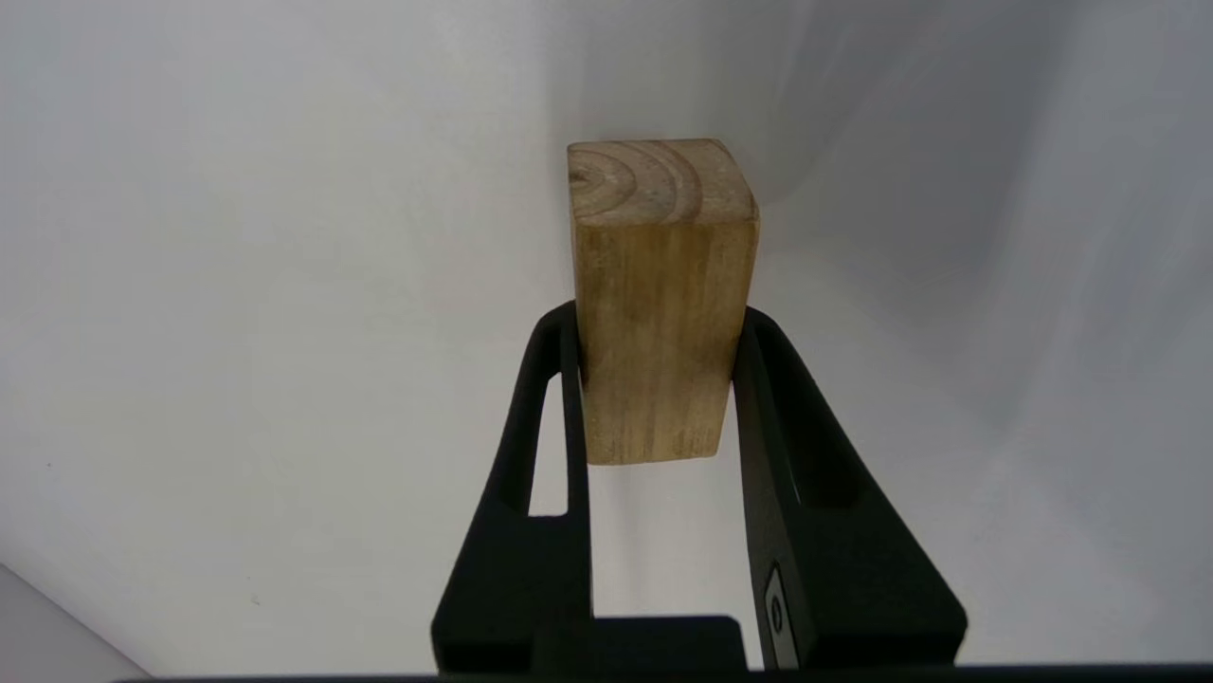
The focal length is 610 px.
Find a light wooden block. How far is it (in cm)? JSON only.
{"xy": [660, 286], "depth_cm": 10.0}
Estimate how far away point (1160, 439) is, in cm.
15.1
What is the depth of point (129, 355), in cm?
19.8
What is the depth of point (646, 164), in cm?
10.6
